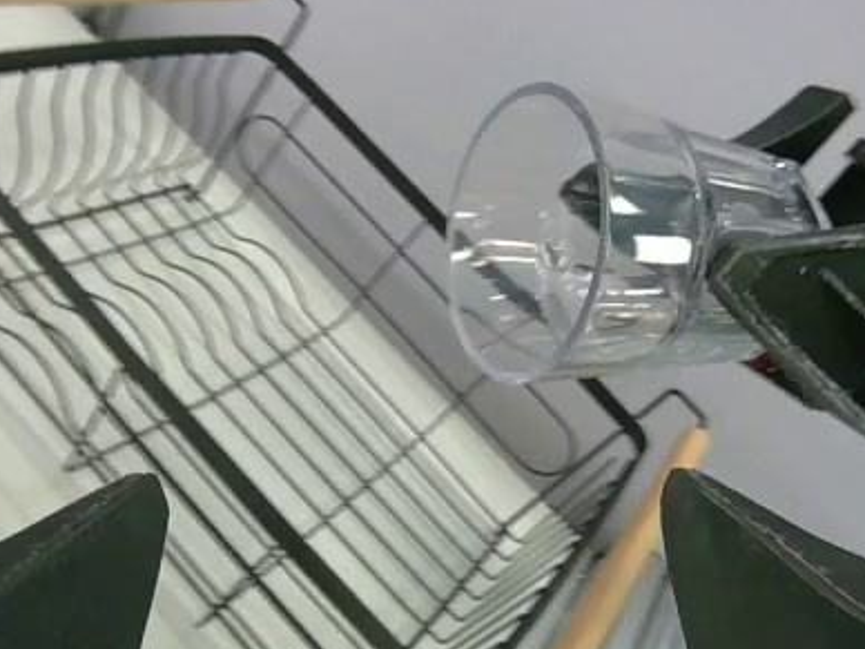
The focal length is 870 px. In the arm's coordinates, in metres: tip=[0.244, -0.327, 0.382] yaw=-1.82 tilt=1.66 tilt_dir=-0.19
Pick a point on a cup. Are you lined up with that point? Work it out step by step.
Cup: pixel (558, 253)
Spot straight below the gripper: below the image
Gap right in the image ≈ 0.057 m
Gap up in the image ≈ 0.124 m
Image right, in the arm's axes = (cos(yaw), sin(yaw)) = (cos(-1.82), sin(-1.82)) = (-0.247, -0.969)
Image up, in the arm's axes = (-sin(yaw), cos(yaw)) = (0.969, -0.247)
Move = gap right × image right + gap up × image up = 0.057 × (-0.247, -0.969) + 0.124 × (0.969, -0.247) = (0.106, -0.086) m
Target = tip + move = (0.244, -0.327) + (0.106, -0.086) = (0.350, -0.413) m
Length of the move = √(0.106² + (-0.086)²) = 0.136 m
Lined up (within 0.02 m)? 0.136 ≥ 0.02, so no
